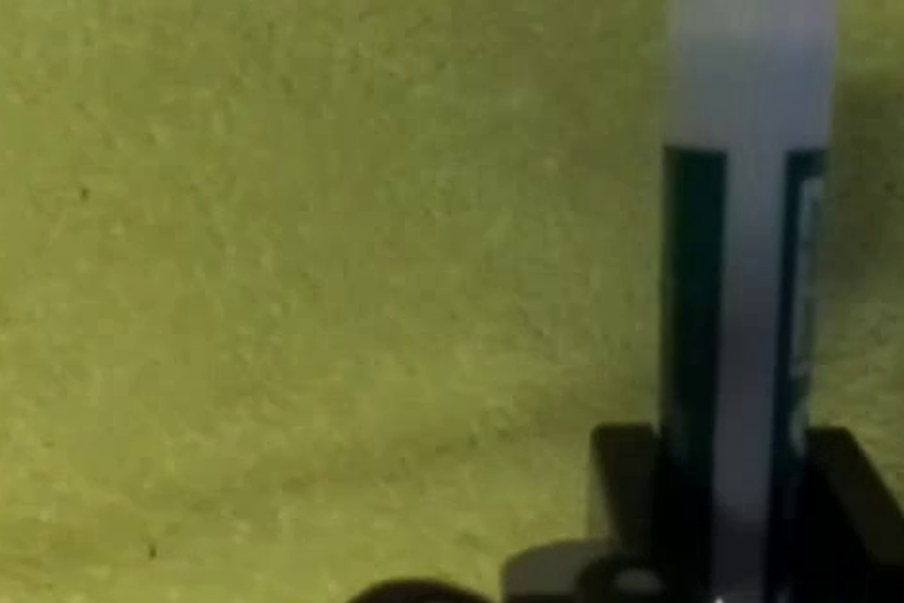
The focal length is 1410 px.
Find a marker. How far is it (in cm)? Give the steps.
Location: (751, 33)
Edge pixels: (661, 337), (811, 344)
Apparent span = sqrt((811 - 661)^2 + (344 - 337)^2) = 150 px
Actual span ≈ 1.6 cm
Distance = focal length * actual span / apparent span = 1410 * 1.6 / 150 = 15.0 cm
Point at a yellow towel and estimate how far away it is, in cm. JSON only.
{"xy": [181, 191], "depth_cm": 22.7}
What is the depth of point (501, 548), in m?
0.23
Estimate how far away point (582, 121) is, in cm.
21.5
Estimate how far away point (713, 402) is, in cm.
15.3
